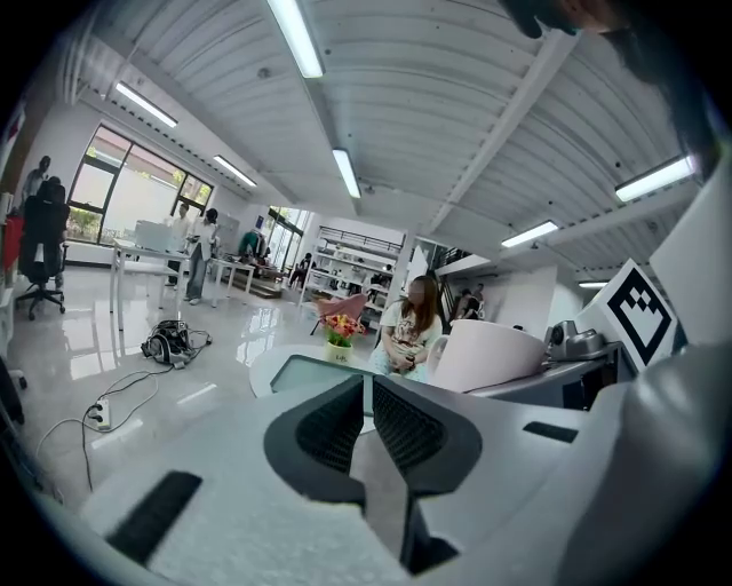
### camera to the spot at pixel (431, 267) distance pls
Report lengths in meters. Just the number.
5.973

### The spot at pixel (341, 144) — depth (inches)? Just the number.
79.8

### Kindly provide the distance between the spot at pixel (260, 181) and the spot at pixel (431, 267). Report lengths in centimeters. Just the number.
583.5

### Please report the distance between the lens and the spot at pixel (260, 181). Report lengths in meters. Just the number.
3.373

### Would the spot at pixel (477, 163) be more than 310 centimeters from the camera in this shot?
no

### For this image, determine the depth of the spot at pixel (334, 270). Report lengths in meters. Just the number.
3.958

